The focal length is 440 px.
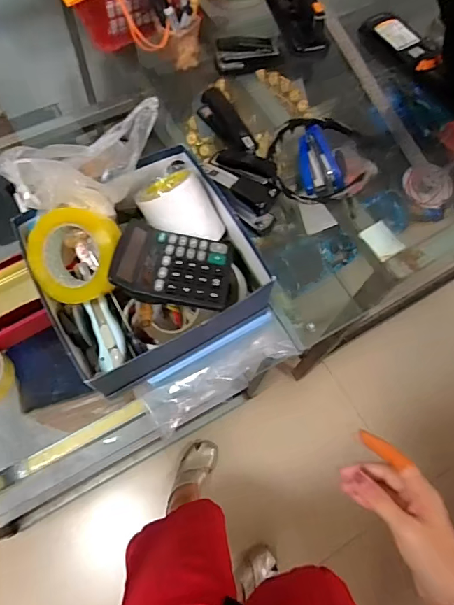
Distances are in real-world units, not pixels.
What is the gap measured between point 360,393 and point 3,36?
2.008 metres

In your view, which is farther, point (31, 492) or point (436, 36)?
point (31, 492)

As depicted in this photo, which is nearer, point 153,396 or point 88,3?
point 153,396

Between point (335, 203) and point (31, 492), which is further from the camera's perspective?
point (31, 492)

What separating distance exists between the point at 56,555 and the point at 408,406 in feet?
4.848

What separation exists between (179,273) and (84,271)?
0.164 meters

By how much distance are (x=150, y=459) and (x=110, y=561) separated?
316 mm

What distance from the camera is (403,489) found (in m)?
0.454

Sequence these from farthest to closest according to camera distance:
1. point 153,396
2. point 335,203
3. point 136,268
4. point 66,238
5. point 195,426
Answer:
point 195,426
point 335,203
point 153,396
point 66,238
point 136,268

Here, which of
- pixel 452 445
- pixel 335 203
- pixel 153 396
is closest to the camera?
pixel 153 396

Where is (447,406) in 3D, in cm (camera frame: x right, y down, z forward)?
(89.9, 42.0, 182.0)

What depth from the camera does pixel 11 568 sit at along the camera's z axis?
4.160ft

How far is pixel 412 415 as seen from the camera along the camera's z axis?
77.16 inches

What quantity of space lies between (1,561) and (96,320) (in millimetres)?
1060

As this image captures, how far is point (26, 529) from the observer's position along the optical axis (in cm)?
129.1

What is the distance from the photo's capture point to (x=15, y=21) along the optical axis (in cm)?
137.2

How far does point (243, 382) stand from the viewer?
4.666 feet

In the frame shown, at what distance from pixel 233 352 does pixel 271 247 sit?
95.6cm

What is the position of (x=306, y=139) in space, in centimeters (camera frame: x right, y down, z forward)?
(14.0, -28.6, 75.7)

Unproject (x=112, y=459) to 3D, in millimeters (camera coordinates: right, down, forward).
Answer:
(-357, 486, 1391)

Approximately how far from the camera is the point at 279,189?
720mm

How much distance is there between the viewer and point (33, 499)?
1.298 metres

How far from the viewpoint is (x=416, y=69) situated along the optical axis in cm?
87.2
